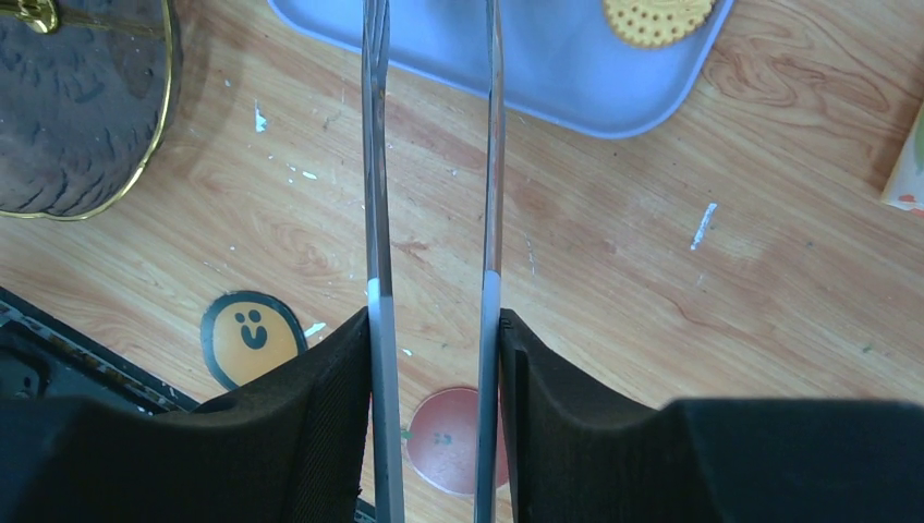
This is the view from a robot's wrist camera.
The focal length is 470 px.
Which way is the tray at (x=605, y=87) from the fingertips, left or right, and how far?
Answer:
right: 7.7 centimetres
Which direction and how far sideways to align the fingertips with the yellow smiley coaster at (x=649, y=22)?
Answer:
right: 9.0 centimetres
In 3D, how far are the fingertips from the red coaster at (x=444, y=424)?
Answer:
18.9 centimetres
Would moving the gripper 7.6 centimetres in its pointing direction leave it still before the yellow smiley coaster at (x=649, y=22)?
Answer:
yes
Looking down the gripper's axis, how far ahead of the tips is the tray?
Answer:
12.8 centimetres
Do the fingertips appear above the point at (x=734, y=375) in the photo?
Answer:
yes
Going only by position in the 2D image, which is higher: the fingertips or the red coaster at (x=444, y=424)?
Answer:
the fingertips
